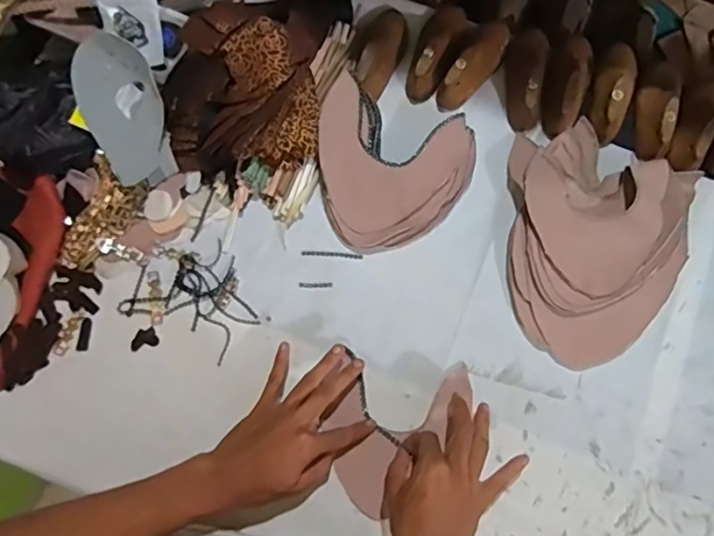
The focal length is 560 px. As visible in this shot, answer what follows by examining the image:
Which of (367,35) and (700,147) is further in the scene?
(367,35)

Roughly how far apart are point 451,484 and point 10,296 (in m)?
0.51

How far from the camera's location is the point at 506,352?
62.9 cm

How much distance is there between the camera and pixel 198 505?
491 mm

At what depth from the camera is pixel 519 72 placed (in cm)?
68.2

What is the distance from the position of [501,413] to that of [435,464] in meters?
0.13

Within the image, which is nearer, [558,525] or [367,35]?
[558,525]

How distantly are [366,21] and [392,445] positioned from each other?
1.694 ft

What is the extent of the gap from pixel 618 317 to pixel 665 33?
0.53 metres

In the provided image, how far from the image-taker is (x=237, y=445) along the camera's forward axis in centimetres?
54.7

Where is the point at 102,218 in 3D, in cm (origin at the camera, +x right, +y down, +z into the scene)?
(-29.3, -5.8, 67.6)

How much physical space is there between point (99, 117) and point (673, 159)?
2.203 ft

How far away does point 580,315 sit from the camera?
0.61 m

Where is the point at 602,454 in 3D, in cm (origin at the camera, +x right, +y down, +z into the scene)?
(26.4, 20.0, 59.8)

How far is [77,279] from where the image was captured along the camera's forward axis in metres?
0.68

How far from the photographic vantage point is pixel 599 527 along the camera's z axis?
0.58 metres

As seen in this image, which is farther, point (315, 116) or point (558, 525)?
point (315, 116)

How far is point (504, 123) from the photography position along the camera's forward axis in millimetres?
694

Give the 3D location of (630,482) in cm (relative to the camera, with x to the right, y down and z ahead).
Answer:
(29.1, 22.7, 59.1)

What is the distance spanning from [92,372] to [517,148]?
55.5 centimetres

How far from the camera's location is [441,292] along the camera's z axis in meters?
0.65
